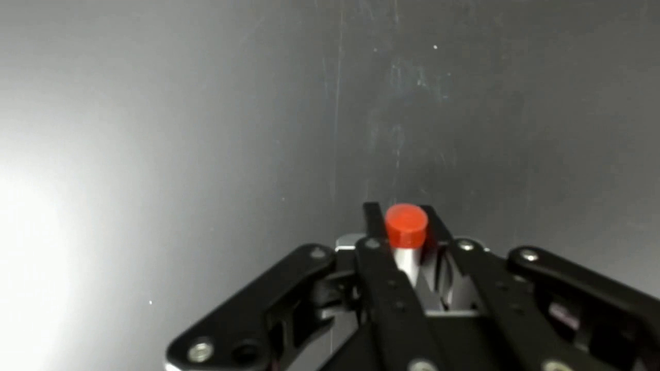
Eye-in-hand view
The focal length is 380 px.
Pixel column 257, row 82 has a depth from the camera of 19.8 cm.
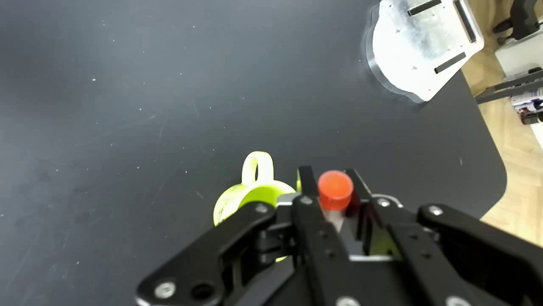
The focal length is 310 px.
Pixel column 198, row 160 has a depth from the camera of 40.3 cm.
